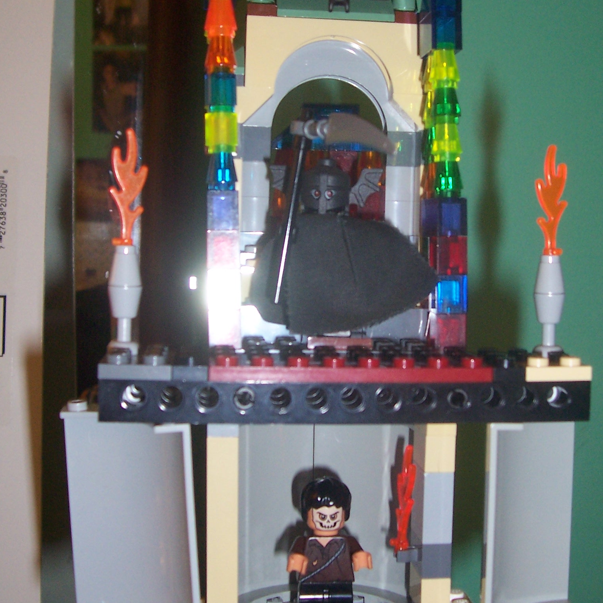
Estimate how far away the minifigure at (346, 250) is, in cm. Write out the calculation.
Edges: (303, 172), (424, 297)
Actual size ≈ 4.3 cm
Size in pixels = √((424 - 303)² + (297 - 172)²) = 174 px
Focal length ≈ 990 px
Depth = focal length · actual size / size in pixels = 990 · 4.3 / 174 = 24.5 cm
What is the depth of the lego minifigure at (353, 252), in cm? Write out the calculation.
Edges: (305, 171), (424, 297)
Actual size ≈ 4.3 cm
Size in pixels = √((424 - 305)² + (297 - 171)²) = 173 px
Depth = focal length · actual size / size in pixels = 990 · 4.3 / 173 = 24.6 cm
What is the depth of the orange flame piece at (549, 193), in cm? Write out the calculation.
Edges: (551, 144), (553, 255)
Actual size ≈ 2.8 cm
Size in pixels = √((553 - 551)² + (255 - 144)²) = 111 px
Depth = focal length · actual size / size in pixels = 990 · 2.8 / 111 = 25.0 cm
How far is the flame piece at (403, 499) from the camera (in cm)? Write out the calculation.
Edges: (409, 444), (397, 554)
Actual size ≈ 2.9 cm
Size in pixels = √((409 - 397)² + (554 - 444)²) = 111 px
Depth = focal length · actual size / size in pixels = 990 · 2.9 / 111 = 25.9 cm
